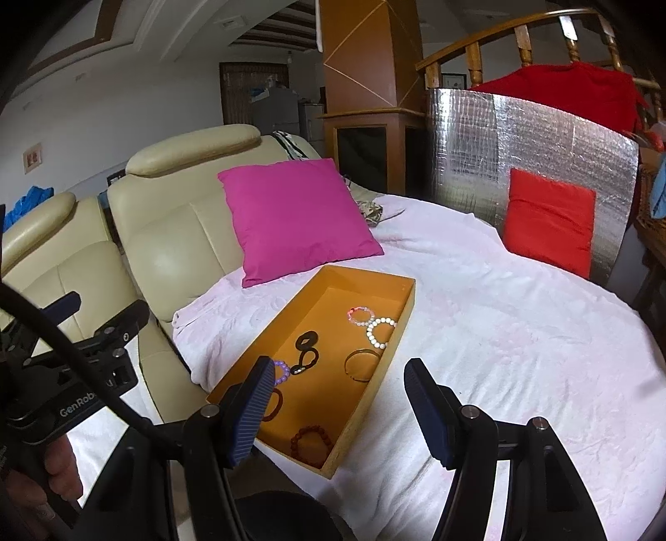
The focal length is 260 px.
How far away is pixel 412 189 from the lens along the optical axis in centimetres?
108.7

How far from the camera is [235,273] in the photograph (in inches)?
25.99

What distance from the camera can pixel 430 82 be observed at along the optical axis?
0.833 metres

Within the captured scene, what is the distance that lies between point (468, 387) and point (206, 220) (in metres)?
0.731

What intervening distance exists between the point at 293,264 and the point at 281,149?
0.618m

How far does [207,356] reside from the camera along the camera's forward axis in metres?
0.457

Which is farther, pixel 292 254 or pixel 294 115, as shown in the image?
pixel 294 115

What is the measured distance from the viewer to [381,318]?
0.464m

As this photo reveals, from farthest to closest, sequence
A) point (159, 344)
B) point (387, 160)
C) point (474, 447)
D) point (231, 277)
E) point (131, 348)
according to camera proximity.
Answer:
point (387, 160)
point (231, 277)
point (159, 344)
point (131, 348)
point (474, 447)

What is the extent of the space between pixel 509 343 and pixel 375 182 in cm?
92.4

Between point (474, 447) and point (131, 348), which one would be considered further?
point (131, 348)

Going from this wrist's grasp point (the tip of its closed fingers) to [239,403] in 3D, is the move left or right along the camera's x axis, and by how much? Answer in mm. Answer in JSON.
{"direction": "left", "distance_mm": 40}

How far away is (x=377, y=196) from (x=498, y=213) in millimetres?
575

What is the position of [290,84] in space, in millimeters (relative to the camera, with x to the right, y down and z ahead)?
(-917, -4114, 3744)

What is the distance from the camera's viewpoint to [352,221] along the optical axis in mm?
700

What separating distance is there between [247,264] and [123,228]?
1.488 ft

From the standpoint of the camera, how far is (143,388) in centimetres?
36.6

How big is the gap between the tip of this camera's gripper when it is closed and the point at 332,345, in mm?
311

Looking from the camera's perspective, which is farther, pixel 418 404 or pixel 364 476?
pixel 364 476

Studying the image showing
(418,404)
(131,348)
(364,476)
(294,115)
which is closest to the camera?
(418,404)

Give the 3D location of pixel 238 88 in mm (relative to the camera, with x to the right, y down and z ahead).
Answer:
(-1721, -3558, 3141)

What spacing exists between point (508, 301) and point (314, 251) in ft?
1.590

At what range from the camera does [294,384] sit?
0.380 m

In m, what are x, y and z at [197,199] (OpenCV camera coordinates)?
(-0.427, -0.288, 0.662)

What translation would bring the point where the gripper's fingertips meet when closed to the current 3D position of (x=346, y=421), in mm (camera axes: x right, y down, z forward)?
(11, 139, 191)

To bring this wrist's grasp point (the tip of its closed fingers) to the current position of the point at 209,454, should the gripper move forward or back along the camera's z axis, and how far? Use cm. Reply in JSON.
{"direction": "back", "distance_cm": 6.8}

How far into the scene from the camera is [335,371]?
0.392 m
